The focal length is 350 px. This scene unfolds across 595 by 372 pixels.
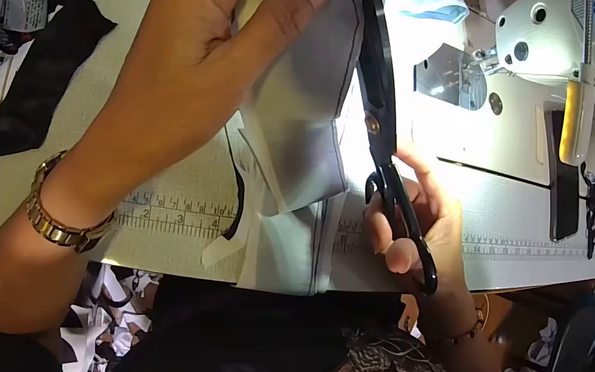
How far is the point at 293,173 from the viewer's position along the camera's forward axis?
0.752 feet

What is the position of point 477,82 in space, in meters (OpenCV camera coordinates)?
(0.193, -0.105, 0.319)

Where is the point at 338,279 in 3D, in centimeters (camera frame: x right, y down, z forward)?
(3.5, 7.6, 27.6)

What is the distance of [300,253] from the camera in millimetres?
259

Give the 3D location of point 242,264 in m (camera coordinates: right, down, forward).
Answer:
(-0.041, 0.059, 0.254)

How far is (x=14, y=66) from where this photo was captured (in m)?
0.195

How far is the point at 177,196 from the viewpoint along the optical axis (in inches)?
9.48

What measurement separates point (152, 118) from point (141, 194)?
0.133 m

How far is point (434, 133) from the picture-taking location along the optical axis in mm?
304

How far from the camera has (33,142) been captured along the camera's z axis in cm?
20.0

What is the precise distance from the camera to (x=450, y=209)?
22.2 cm

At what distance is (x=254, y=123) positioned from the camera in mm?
206

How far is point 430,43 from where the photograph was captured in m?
0.303

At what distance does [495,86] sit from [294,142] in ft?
0.865

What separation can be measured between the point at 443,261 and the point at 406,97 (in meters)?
0.150
